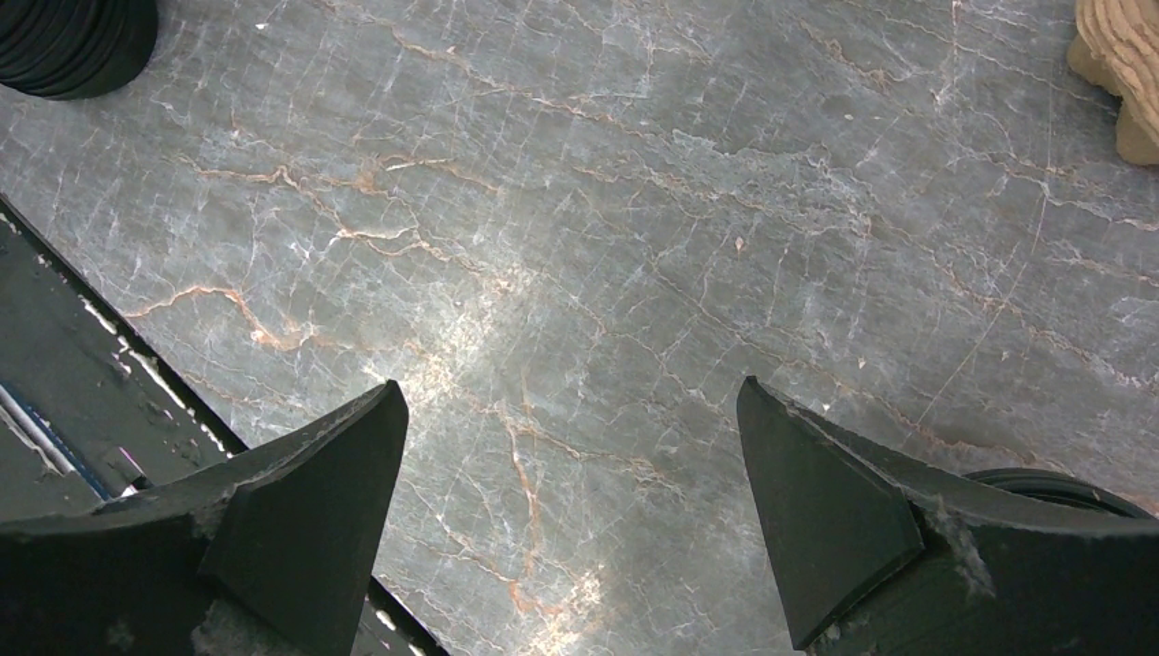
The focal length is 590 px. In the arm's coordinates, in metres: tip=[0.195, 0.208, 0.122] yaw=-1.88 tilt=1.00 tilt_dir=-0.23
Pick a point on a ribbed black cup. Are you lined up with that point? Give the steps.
Ribbed black cup: at (74, 41)
Where the gripper would land if lowered straight down: (606, 396)
Error right in the picture ≈ -0.246 m
Error up in the picture ≈ 0.166 m
Picture right, in the arm's axes = (cos(yaw), sin(yaw)) = (cos(-1.88), sin(-1.88)) = (-0.304, -0.953)
Picture up, in the arm's axes = (-sin(yaw), cos(yaw)) = (0.953, -0.304)
Move = error right × picture right + error up × picture up = -0.246 × (-0.304, -0.953) + 0.166 × (0.953, -0.304) = (0.233, 0.184) m
Goal = tip + move = (0.195, 0.208) + (0.233, 0.184) = (0.428, 0.392) m
Length of the move = √(0.233² + 0.184²) = 0.297 m
Lined up (within 0.02 m)? 0.297 ≥ 0.02, so no
